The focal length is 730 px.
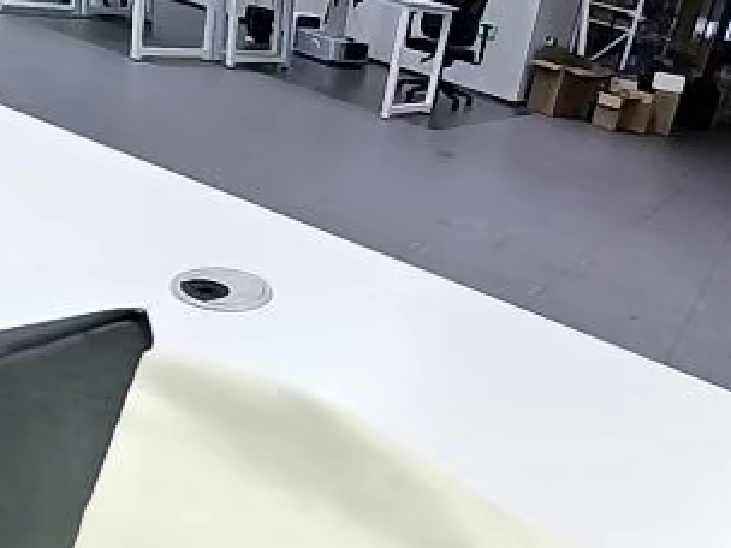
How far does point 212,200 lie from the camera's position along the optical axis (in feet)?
2.041

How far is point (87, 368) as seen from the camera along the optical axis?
0.090 meters

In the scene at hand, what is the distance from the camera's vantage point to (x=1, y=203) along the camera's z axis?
0.555 m

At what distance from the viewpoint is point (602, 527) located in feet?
1.002

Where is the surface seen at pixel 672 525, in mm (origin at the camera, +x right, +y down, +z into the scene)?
(138, 114, 312)

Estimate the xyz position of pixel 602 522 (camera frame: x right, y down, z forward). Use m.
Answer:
(0.104, 0.110, 0.309)

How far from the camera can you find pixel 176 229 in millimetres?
555

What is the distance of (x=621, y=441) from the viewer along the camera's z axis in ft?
1.215

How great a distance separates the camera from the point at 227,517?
29.3cm

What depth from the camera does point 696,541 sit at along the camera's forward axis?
11.90 inches

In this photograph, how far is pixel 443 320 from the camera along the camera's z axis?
0.477 m

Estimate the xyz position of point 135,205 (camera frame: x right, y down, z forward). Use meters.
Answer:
(-0.166, -0.051, 0.586)
